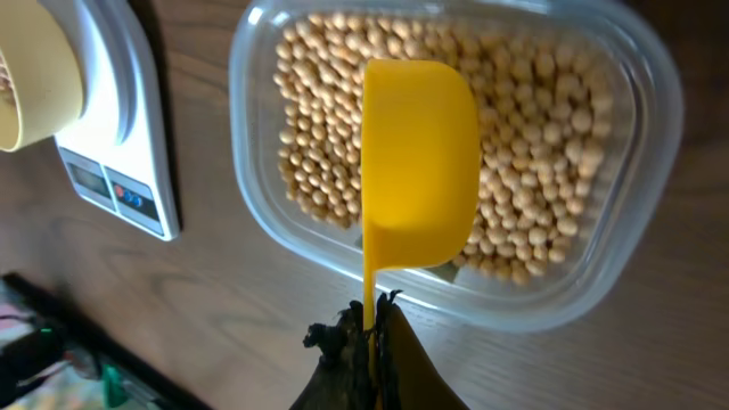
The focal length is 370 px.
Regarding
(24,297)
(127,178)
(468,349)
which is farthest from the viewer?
(24,297)

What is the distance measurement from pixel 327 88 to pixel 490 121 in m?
0.071

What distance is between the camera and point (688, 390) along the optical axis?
0.185 m

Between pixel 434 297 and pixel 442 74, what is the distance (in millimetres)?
90

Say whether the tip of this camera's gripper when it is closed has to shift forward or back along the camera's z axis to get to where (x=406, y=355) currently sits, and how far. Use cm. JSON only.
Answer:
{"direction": "back", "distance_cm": 2.7}

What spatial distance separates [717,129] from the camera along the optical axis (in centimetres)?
14.6

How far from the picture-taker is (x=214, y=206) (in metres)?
0.314

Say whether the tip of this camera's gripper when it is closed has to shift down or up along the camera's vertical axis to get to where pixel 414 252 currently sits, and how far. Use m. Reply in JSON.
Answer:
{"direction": "up", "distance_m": 0.022}

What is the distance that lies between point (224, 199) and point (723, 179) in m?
0.303

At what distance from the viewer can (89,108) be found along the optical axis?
0.934 feet

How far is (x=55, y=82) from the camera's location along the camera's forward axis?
254 mm

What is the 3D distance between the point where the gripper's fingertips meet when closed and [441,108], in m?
0.064

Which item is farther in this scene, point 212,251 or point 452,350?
point 212,251

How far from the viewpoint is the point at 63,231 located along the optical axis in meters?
0.485

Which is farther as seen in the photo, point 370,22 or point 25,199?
point 25,199

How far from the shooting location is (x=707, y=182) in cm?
15.3

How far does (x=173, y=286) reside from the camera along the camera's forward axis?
396 mm

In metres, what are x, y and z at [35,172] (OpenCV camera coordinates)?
(-0.411, -0.039, 0.462)

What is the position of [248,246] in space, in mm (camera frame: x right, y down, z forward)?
(-94, 37, 310)

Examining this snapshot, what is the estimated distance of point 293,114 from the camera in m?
0.178

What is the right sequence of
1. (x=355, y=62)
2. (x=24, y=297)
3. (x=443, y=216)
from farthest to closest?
(x=24, y=297)
(x=355, y=62)
(x=443, y=216)

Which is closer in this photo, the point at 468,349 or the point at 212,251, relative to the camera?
the point at 468,349

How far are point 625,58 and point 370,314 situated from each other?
0.098 m

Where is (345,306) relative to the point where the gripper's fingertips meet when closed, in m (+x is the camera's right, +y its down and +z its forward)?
(-0.011, 0.044, 0.186)

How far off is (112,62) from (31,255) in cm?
50.7

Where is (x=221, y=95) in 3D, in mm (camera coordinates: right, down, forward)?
(-101, -78, 266)

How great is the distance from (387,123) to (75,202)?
19.22 inches
